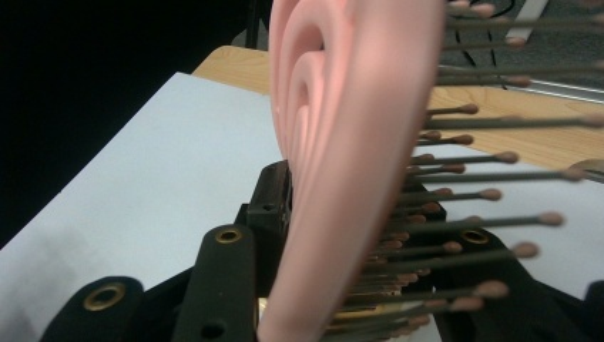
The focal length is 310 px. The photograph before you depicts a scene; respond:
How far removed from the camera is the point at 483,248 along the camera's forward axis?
0.224ft

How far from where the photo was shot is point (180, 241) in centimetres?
32.0

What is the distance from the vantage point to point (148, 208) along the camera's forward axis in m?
0.36

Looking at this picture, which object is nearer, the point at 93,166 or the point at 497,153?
the point at 497,153

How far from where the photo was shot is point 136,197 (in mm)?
378

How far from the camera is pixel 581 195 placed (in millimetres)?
227

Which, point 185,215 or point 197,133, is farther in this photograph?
point 197,133

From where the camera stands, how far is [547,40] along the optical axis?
1.08 metres

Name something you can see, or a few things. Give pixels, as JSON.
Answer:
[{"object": "brush", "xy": [342, 163]}]

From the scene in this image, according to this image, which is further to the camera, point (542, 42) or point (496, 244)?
point (542, 42)

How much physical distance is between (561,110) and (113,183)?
511 mm

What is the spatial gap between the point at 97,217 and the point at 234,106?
22.0 centimetres

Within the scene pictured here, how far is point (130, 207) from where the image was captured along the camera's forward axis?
0.37m

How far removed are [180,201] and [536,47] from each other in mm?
1293

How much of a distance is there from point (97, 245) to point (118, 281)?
36.1 cm

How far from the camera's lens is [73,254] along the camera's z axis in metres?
0.36

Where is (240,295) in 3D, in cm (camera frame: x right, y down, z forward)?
(-1.1, 2.3, 5.6)

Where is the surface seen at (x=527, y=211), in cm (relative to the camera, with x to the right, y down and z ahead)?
(17.1, 3.1, 23.2)
